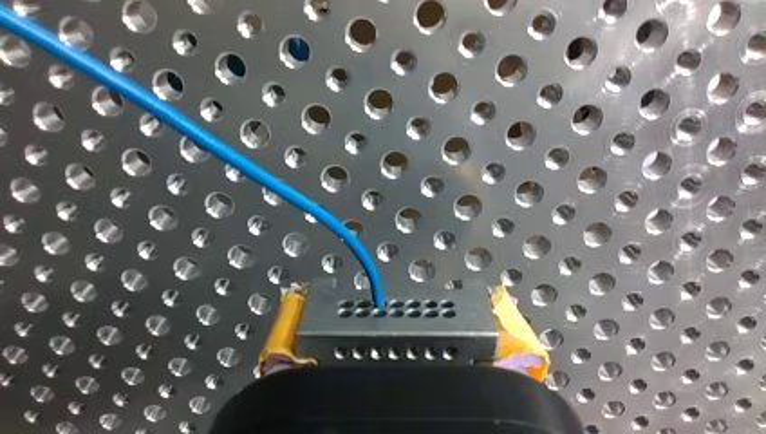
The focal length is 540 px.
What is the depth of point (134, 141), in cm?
17.3
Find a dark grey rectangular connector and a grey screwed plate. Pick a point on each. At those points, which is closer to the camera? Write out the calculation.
Dark grey rectangular connector: pixel (434, 328), depth ≈ 11.1 cm
Grey screwed plate: pixel (524, 134), depth ≈ 17.6 cm
Compare the depths: 11.1 < 17.6
Answer: dark grey rectangular connector
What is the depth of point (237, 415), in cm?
8.1
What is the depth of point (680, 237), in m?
0.185
